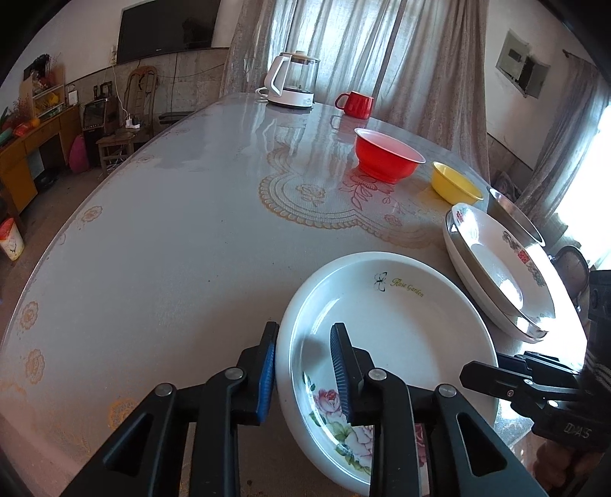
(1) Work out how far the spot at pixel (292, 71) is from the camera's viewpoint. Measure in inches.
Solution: About 18.5 in
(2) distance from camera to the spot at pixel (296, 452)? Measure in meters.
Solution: About 0.092 m
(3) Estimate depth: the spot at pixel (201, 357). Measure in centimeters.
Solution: About 11.4 cm
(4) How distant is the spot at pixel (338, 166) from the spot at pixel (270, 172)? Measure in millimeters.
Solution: About 110 mm
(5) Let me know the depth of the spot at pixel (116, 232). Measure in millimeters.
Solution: About 154 mm
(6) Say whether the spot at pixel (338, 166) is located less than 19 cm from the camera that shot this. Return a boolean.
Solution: False
